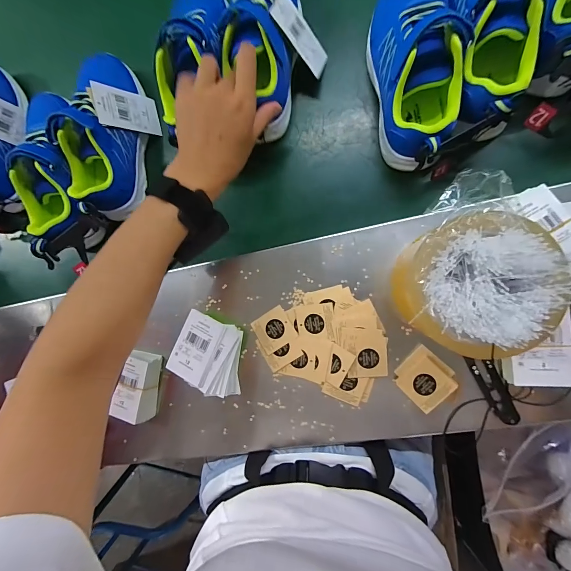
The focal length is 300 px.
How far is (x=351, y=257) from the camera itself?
1.127 ft

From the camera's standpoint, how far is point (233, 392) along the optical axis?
362 millimetres

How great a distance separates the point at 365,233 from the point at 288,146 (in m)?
0.15

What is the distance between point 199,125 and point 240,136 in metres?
0.04

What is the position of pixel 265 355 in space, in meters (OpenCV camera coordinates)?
(-0.024, 0.084, 0.356)

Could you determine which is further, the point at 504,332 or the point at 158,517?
the point at 158,517

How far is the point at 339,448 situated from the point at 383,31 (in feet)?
1.52

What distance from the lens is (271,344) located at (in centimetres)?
35.3

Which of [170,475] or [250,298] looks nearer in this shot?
[250,298]

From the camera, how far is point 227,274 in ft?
1.22

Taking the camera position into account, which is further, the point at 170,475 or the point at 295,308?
the point at 170,475

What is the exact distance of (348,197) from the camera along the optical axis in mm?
375

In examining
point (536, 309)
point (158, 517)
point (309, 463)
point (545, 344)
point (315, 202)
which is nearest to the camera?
point (536, 309)

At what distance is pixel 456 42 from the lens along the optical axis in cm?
26.7

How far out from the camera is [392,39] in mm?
304

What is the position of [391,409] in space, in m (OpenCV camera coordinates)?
(0.163, 0.191, 0.458)

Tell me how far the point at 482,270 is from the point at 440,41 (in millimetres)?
240

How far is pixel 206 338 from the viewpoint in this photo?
0.35 m

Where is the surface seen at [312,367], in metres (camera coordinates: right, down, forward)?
(0.031, 0.095, 0.343)

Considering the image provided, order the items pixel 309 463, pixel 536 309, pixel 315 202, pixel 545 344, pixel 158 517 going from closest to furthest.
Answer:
pixel 536 309 → pixel 545 344 → pixel 309 463 → pixel 315 202 → pixel 158 517

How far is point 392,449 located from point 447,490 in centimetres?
18.9

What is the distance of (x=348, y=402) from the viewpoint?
1.108 feet

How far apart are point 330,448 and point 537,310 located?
10.39 inches
